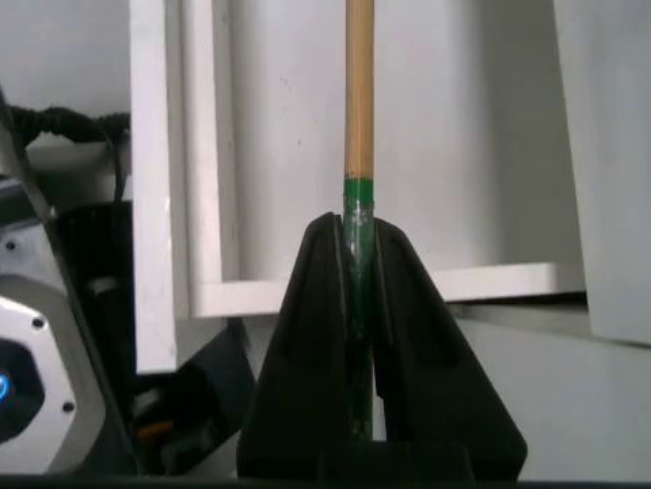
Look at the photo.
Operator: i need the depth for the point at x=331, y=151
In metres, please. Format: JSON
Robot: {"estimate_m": 0.389}
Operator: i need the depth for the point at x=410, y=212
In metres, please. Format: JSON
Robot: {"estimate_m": 0.386}
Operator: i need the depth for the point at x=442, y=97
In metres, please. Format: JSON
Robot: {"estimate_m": 0.400}
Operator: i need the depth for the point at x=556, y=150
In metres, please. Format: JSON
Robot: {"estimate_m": 0.400}
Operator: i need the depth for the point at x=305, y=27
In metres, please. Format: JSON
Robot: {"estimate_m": 0.397}
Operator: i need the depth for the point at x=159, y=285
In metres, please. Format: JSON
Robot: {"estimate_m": 0.218}
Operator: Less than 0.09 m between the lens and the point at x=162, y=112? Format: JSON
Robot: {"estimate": false}
